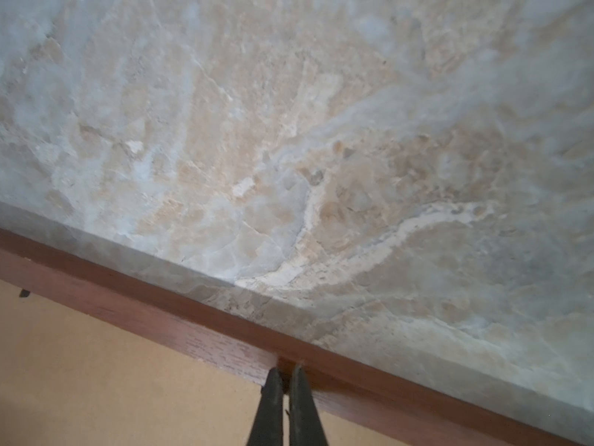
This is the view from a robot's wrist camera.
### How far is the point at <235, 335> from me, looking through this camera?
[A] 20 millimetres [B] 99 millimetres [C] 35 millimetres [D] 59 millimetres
B

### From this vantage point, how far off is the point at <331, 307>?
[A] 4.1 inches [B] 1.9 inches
A

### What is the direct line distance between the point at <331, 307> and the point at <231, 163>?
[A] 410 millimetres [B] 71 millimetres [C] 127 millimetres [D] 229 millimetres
B

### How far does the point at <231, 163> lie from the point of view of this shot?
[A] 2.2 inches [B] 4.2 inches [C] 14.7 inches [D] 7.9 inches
B

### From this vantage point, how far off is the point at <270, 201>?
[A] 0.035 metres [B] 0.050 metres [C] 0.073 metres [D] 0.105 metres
D

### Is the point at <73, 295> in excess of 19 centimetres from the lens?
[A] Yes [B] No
B

